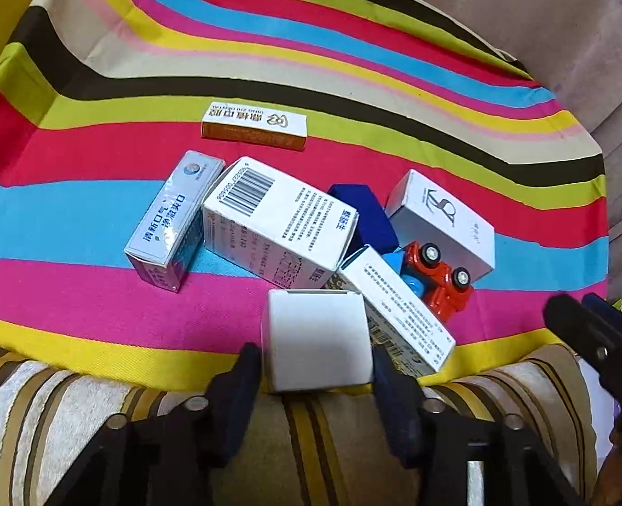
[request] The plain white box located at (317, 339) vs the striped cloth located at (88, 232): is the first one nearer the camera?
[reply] Yes.
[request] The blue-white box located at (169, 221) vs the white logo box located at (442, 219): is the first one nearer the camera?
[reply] Yes.
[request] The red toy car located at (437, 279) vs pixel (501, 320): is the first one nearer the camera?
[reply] Yes.
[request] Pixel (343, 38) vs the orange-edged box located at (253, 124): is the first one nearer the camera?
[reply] No.
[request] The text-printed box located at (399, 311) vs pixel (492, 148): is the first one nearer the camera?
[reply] Yes.
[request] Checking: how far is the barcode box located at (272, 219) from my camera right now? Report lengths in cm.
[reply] 12.2
